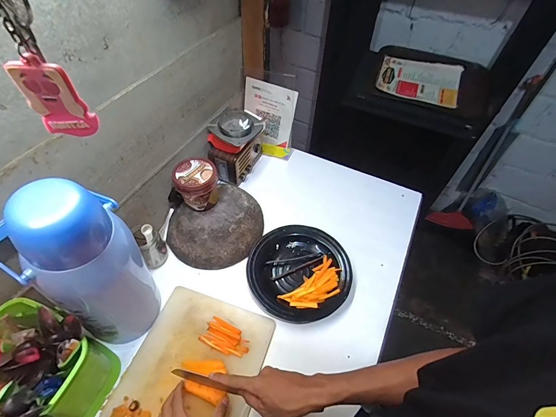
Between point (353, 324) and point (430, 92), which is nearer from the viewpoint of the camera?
point (353, 324)

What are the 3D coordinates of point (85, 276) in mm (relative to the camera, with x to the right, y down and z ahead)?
(-241, 85, 375)

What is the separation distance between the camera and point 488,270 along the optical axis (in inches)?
64.52

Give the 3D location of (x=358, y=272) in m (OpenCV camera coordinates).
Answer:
(0.185, 0.146, 0.689)

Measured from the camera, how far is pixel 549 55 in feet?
3.58

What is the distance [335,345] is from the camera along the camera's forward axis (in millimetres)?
594

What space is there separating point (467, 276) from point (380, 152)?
2.824 ft

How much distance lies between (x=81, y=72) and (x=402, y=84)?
1.13 metres

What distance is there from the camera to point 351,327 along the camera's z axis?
60.8cm

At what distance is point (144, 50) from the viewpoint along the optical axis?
507mm

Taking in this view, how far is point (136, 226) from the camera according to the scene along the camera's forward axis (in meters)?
0.65

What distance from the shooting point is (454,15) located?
1.23m

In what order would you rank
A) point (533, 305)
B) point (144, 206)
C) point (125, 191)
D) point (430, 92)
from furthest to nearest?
point (533, 305)
point (430, 92)
point (144, 206)
point (125, 191)

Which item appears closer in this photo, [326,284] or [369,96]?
[326,284]

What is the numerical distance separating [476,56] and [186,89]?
4.209 feet

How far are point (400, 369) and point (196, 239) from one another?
1.492ft

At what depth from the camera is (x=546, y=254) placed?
1.52 meters

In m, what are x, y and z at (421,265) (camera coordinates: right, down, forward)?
(0.828, 0.329, 1.729)

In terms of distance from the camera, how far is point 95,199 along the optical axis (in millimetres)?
353

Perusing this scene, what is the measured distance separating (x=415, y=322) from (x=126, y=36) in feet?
5.30

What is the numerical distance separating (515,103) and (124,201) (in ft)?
5.20

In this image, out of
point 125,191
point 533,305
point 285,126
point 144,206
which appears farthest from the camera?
point 533,305
